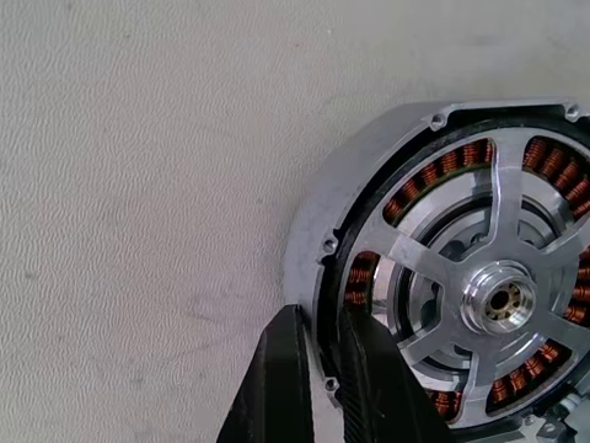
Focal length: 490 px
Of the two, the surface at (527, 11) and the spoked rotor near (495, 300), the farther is the surface at (527, 11).
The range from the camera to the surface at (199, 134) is thirteen centimetres.
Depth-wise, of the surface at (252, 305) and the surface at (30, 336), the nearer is the surface at (30, 336).
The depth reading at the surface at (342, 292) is ten centimetres.
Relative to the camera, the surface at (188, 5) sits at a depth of twelve centimetres.
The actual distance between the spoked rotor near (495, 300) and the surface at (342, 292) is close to four centimetres.
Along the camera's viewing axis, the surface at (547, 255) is eleven centimetres out.
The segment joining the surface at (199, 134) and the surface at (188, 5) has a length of three centimetres.
